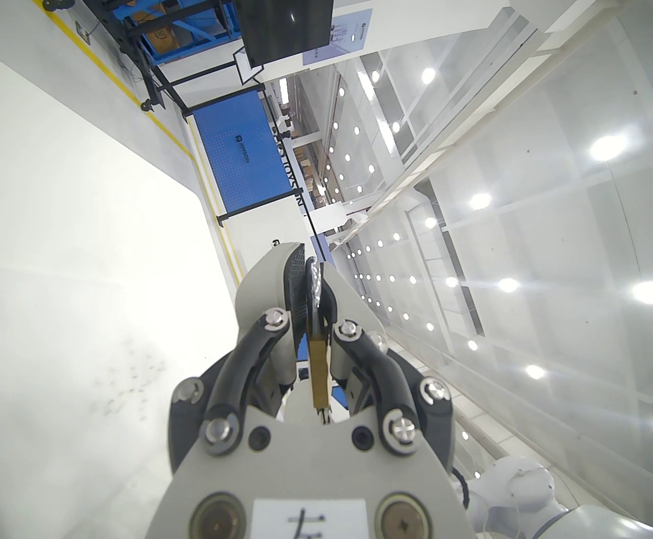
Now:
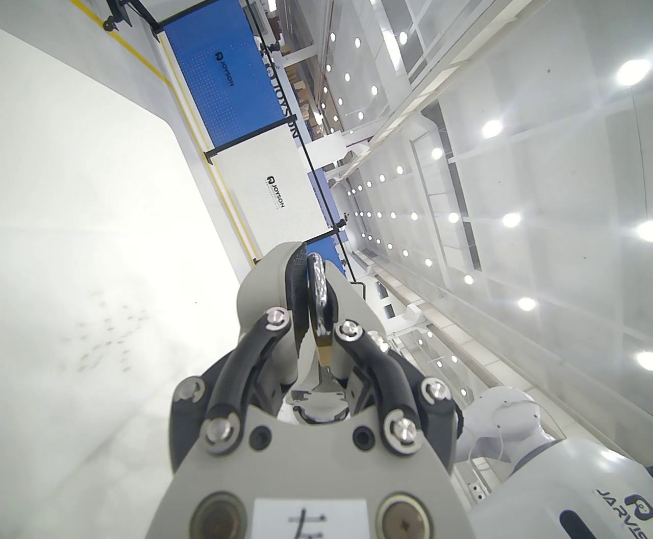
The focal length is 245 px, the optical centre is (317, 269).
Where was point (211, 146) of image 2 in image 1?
[224, 211]
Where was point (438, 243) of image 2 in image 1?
[439, 306]
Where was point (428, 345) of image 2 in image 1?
hidden
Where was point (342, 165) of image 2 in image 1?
[342, 230]
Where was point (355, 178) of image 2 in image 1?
[354, 243]
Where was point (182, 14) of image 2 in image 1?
[210, 103]
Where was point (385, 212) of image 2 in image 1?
[384, 275]
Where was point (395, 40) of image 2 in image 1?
[389, 128]
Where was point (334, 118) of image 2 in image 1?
[336, 191]
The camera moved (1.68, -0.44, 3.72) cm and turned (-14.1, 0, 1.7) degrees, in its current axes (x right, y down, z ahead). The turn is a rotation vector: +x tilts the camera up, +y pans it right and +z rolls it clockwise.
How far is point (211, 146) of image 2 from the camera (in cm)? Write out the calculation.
Match in image 1: (224, 211)
Lens distortion: small
Without the rotation = (224, 211) rotated by (14.1, 0, -1.7) degrees = (212, 145)
Shift in x = 212 - 211 = 1 px, too small to triangulate
Depth ≈ 282.2 cm
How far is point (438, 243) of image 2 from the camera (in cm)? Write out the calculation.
Match in image 1: (439, 306)
Lens distortion: small
Without the rotation = (439, 306) rotated by (14.1, 0, -1.7) degrees = (439, 242)
Shift in x = 439 - 438 = 1 px, too small to triangulate
Depth ≈ 581.7 cm
